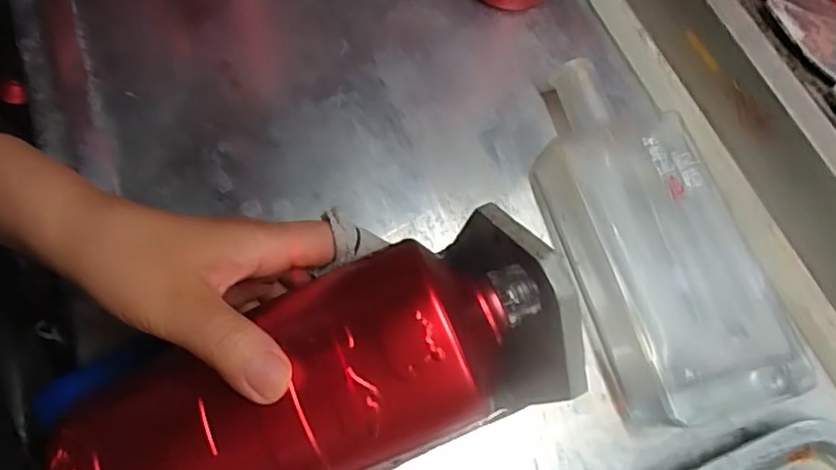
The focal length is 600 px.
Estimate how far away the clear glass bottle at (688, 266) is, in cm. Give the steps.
Opposite edges: (567, 63), (730, 420)
True size ≈ 24.5 cm
Size in pixels = √((730 - 567)² + (420 - 63)²) = 392 px
Distance from the camera = focal length × true size / size in pixels = 600 × 24.5 / 392 = 37.5 cm
